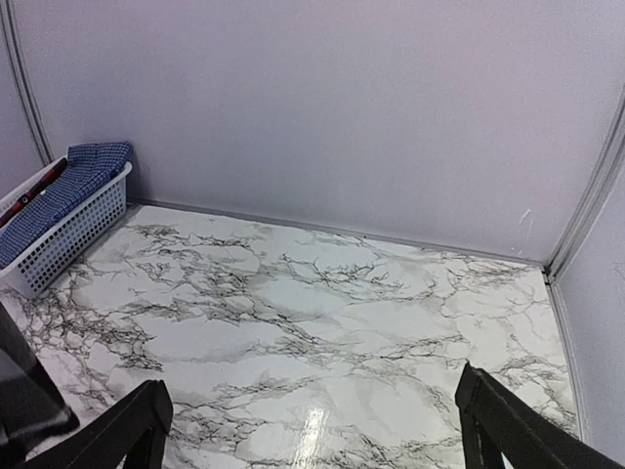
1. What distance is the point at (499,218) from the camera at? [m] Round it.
0.52 m.
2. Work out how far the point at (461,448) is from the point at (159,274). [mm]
Estimated: 499 mm.
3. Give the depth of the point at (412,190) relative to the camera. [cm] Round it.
It's roughly 53 cm from the lens.
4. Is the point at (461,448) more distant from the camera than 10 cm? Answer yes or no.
yes
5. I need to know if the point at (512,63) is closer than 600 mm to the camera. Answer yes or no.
yes
